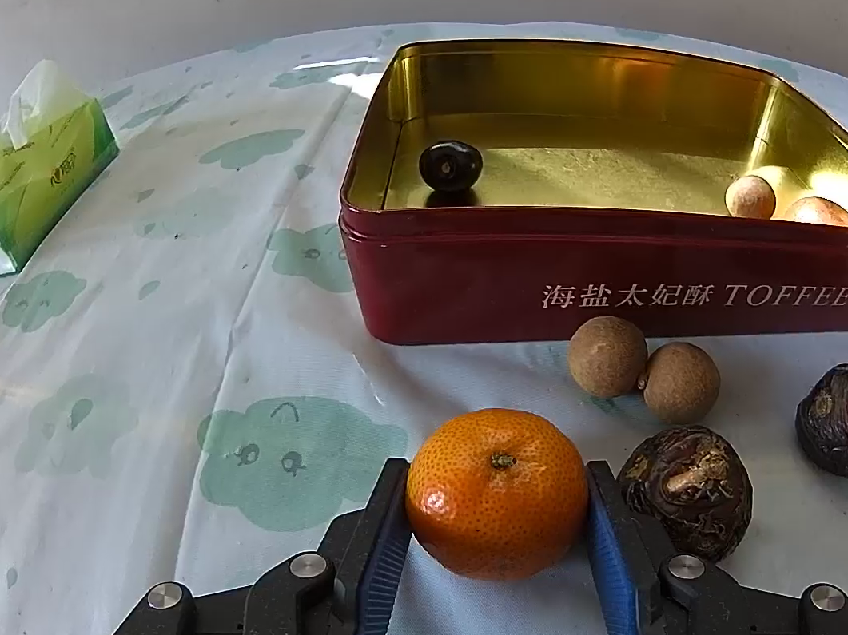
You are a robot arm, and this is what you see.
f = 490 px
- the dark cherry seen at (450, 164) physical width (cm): 2.8
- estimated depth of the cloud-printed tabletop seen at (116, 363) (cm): 15.1
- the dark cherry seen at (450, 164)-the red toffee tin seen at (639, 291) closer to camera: red toffee tin
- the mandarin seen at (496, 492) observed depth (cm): 9.5
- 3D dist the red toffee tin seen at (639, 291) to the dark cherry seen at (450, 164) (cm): 10.4
